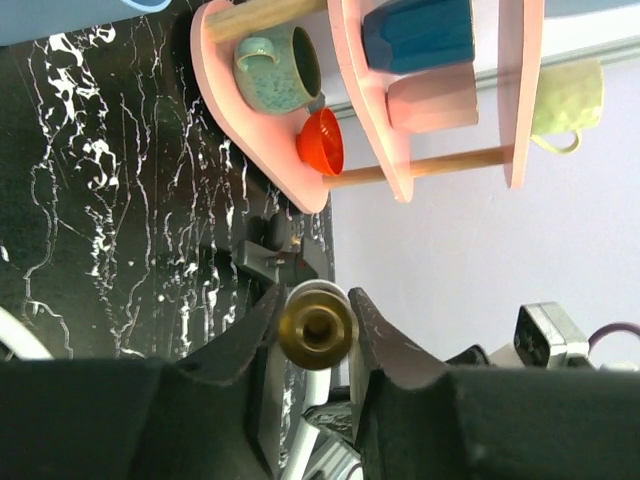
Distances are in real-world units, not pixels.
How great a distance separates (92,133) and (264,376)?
32.4cm

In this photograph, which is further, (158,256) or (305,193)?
(305,193)

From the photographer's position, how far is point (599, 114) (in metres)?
0.480

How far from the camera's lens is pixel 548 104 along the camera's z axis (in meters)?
0.497

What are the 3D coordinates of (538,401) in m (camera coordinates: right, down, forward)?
(0.018, 0.013, 0.032)

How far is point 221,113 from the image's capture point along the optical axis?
18.04 inches

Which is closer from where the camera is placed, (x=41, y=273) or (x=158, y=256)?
(x=41, y=273)

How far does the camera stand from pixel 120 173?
1.139 ft

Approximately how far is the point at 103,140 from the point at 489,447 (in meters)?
0.378

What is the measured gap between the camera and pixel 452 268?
83.3 centimetres

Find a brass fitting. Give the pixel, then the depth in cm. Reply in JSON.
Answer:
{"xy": [315, 326], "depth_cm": 12.3}

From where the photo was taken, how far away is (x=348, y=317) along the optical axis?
0.121 meters

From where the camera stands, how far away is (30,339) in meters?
0.253

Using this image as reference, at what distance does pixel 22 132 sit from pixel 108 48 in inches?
4.87

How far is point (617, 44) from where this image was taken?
2.343 feet

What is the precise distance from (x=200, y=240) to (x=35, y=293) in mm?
187

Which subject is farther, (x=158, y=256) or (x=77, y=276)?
(x=158, y=256)

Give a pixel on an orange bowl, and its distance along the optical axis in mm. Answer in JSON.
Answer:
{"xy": [322, 143], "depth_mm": 598}

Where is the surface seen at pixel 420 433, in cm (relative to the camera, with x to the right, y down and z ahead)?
(1.3, 2.5, 5.2)
